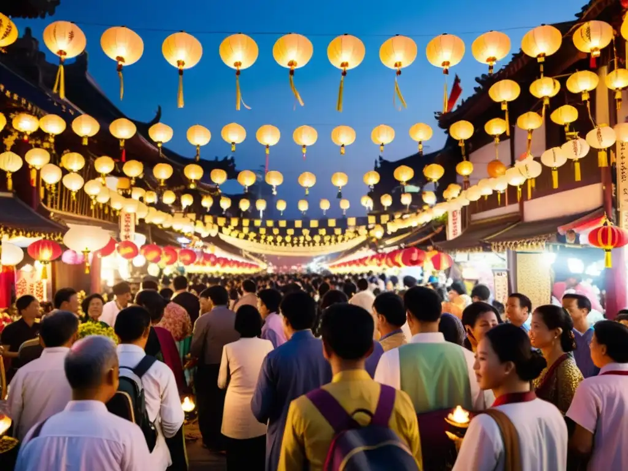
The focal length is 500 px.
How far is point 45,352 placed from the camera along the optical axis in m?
3.57

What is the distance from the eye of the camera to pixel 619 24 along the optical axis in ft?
29.6

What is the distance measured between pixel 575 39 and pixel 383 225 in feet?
55.5

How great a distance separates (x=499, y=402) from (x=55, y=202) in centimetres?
1454

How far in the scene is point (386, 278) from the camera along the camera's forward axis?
1009 inches

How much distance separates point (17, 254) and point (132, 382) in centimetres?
899

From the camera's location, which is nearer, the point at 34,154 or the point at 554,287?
the point at 34,154

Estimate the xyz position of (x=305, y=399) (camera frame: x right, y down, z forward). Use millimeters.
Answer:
(-36, 719, 2205)

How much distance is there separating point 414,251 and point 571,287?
4268 millimetres

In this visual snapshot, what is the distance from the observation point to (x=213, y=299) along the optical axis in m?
6.90

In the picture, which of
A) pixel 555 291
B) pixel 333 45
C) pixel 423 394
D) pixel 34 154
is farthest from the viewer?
pixel 555 291

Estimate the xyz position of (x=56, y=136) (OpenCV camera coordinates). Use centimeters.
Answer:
(-694, -267, 1357)

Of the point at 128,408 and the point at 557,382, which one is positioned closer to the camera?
the point at 128,408

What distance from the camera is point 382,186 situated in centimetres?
4106

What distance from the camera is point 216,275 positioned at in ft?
152

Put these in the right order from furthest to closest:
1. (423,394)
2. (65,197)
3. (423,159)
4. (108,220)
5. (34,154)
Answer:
1. (423,159)
2. (108,220)
3. (65,197)
4. (34,154)
5. (423,394)

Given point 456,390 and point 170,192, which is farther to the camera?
point 170,192

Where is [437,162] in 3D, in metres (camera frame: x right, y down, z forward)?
(5.03, -2.96, 20.50)

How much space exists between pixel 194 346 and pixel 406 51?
528cm

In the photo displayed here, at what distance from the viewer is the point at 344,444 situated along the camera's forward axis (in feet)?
6.44

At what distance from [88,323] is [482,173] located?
15664 mm

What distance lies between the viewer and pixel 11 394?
343 centimetres

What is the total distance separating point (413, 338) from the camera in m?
3.56
